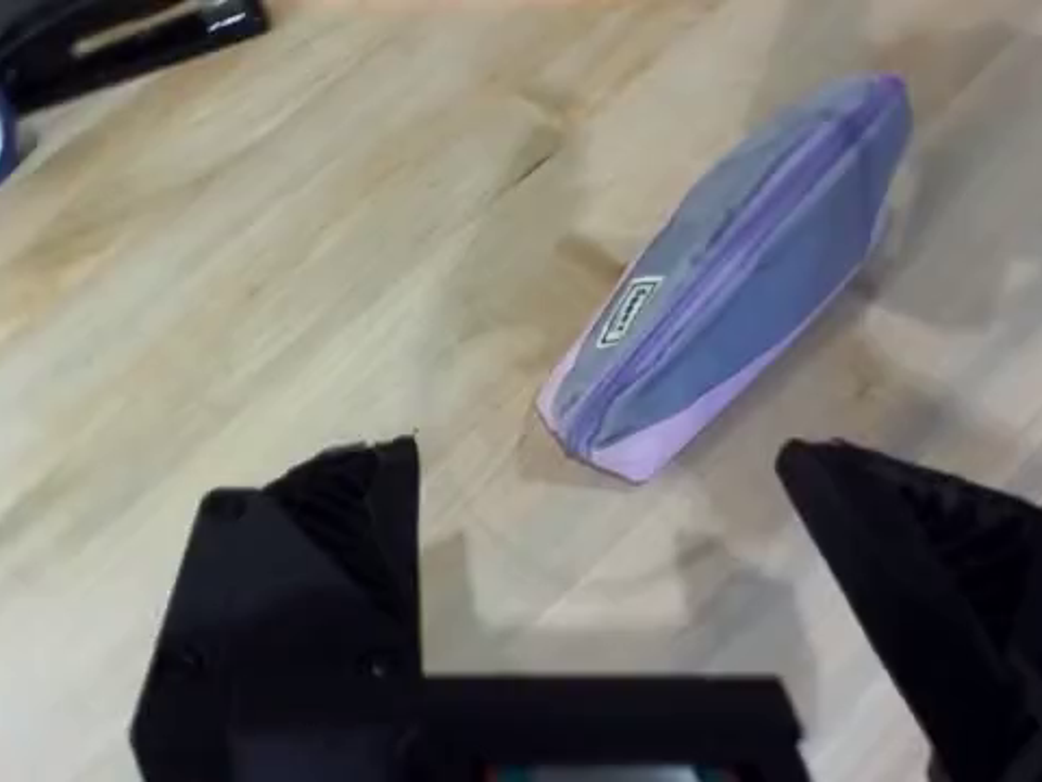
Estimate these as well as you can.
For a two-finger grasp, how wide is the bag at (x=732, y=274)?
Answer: about 7.6 cm
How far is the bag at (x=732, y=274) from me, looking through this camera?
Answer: about 31.6 cm
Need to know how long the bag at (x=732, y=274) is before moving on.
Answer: about 21.8 cm
